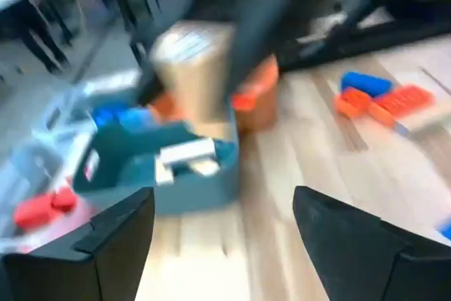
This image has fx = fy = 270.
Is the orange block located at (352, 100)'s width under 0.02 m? no
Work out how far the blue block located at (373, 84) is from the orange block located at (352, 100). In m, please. 0.040 m
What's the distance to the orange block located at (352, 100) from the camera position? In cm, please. 37.5 cm
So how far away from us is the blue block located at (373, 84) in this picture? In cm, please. 37.9 cm
